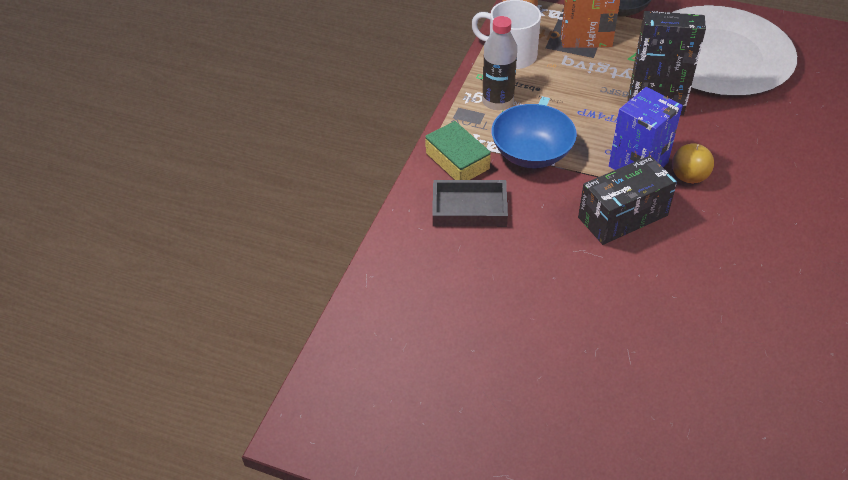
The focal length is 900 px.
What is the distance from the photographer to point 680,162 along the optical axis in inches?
54.92

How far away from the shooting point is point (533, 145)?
148.0cm

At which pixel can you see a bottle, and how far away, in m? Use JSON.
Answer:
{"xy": [499, 66], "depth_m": 1.475}

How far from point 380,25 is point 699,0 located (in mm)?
1721

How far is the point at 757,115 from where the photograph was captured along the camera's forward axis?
1528 mm

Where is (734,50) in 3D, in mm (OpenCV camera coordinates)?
(561, -343, 1634)

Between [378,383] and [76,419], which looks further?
[76,419]

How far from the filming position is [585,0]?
1.579 metres

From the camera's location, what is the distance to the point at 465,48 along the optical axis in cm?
319.4

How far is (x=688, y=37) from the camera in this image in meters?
1.410

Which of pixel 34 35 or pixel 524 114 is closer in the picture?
pixel 524 114

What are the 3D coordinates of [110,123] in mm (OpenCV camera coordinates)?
(-1029, -382, 2968)

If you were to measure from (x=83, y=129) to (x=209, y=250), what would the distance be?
72.4 centimetres

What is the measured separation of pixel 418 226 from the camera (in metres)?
1.377

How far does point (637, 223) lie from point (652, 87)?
0.273 metres

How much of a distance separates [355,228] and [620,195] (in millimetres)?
1419

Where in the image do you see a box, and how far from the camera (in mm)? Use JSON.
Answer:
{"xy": [667, 54], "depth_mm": 1439}

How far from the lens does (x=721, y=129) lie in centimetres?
150.7

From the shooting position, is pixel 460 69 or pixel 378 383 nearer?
pixel 378 383
